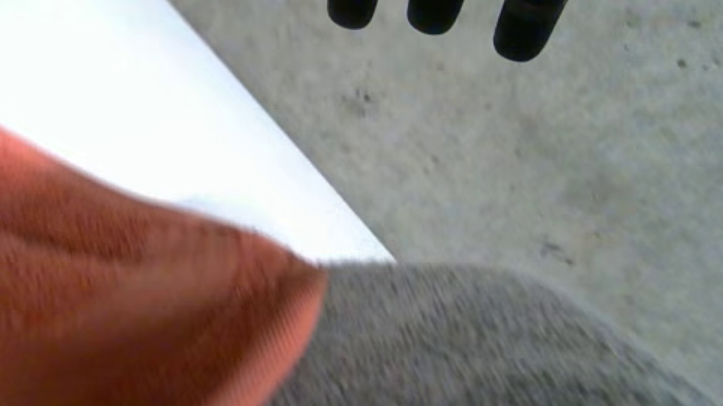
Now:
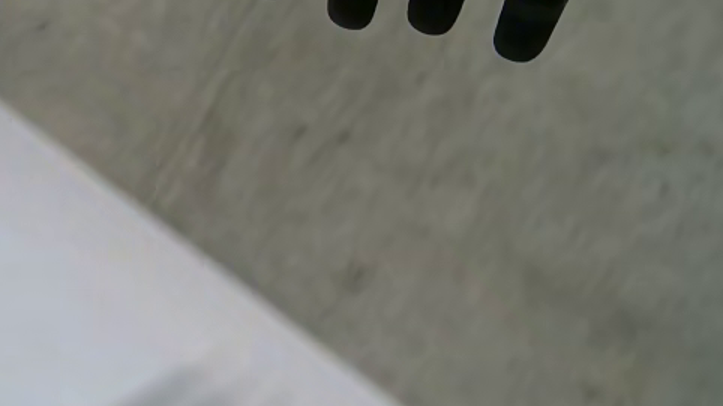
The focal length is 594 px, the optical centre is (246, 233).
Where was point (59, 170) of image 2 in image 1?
out of view
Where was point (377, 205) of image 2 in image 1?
[399, 33]
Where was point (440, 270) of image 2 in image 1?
[443, 108]
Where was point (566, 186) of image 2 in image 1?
[587, 44]
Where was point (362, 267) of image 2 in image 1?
[370, 93]
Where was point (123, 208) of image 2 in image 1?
out of view
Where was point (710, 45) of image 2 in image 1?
out of view
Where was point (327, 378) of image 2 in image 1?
[313, 187]
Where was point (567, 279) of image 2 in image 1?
[561, 137]
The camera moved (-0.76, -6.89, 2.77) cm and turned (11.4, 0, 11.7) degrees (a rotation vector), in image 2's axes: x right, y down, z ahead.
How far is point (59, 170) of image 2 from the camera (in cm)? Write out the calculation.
Same point in image 1: out of view, so can't triangulate
Estimated depth ~ 56.4 cm
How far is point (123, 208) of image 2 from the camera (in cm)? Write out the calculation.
Same point in image 1: out of view, so can't triangulate
Estimated depth ~ 56.3 cm
